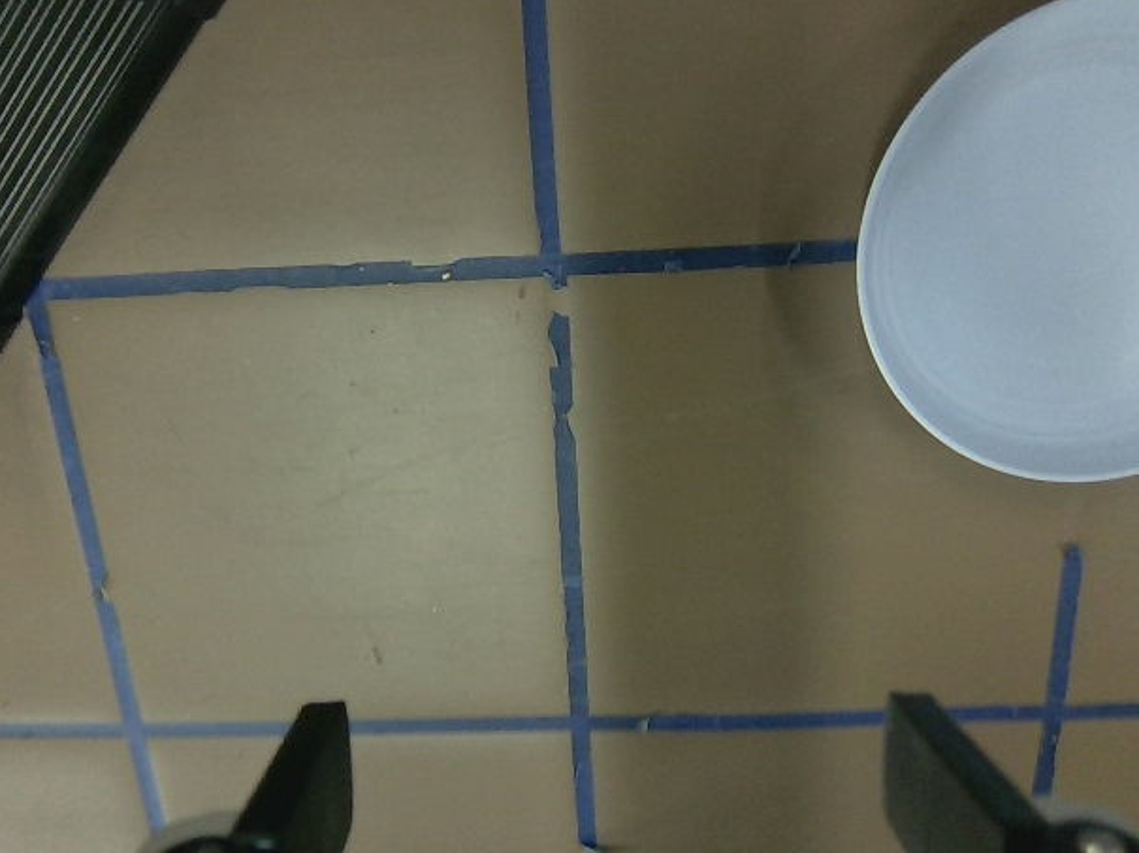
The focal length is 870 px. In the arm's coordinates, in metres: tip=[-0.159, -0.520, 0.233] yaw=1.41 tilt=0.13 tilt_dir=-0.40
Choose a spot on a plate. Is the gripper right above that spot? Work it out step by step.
Plate: at (998, 236)
Going straight down, the gripper lands at: (587, 400)
Error right in the picture ≈ 0.176 m
Error up in the picture ≈ 0.071 m
Picture right, in the arm's axes = (cos(yaw), sin(yaw)) = (cos(1.41), sin(1.41)) = (0.160, 0.987)
Picture up, in the arm's axes = (-sin(yaw), cos(yaw)) = (-0.987, 0.160)
Move = error right × picture right + error up × picture up = 0.176 × (0.160, 0.987) + 0.071 × (-0.987, 0.160) = (-0.042, 0.185) m
Target = tip + move = (-0.159, -0.520) + (-0.042, 0.185) = (-0.201, -0.335) m
Length of the move = √((-0.042)² + 0.185²) = 0.190 m
Lined up (within 0.02 m)? 0.190 ≥ 0.02, so no
